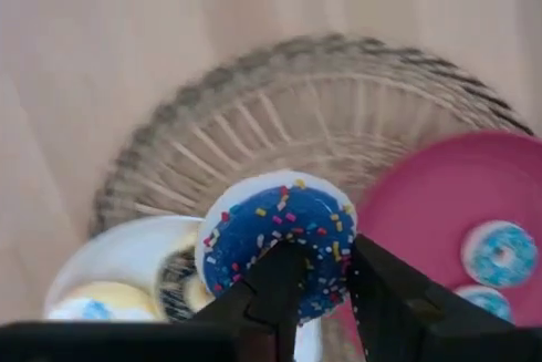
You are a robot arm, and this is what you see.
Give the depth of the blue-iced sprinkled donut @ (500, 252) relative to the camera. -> 25.6 centimetres
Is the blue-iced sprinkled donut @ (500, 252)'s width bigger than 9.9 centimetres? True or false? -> false
